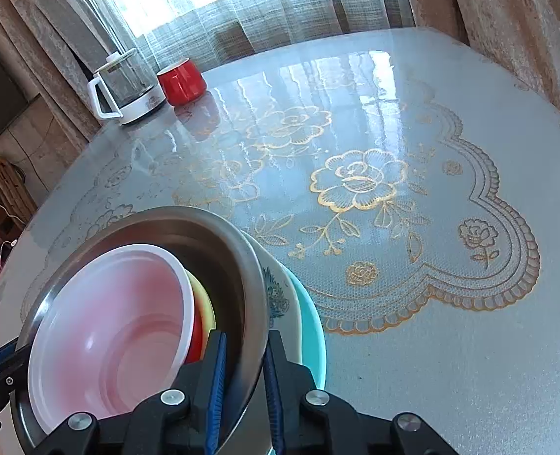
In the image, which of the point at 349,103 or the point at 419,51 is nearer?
the point at 349,103

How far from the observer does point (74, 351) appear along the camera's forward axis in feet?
0.465

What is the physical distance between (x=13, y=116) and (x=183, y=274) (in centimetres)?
174.1

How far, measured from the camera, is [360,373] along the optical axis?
153 mm

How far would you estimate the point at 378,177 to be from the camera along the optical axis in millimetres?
260

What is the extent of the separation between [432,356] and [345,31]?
105.3cm

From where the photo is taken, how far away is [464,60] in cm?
40.8

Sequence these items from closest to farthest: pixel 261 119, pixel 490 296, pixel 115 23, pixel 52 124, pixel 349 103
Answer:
pixel 490 296
pixel 349 103
pixel 261 119
pixel 115 23
pixel 52 124

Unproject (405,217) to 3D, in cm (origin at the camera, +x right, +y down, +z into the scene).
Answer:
(9.7, -0.9, 22.1)

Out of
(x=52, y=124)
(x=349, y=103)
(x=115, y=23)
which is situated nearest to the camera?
(x=349, y=103)

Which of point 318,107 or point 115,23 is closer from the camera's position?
point 318,107

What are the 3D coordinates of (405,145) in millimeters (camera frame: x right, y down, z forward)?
(128, -84, 282)

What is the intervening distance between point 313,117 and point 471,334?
30.9cm

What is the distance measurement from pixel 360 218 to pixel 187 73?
0.498 metres

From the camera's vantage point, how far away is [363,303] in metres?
0.183

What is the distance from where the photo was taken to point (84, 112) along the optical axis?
3.403 ft

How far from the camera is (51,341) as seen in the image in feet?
0.432

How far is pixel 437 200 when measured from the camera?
0.223m

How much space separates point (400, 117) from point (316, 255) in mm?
214

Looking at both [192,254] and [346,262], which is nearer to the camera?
[192,254]

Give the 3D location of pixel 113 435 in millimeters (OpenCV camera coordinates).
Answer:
(-41, 53, 55)

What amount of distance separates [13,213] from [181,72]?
6.080ft

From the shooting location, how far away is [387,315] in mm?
173
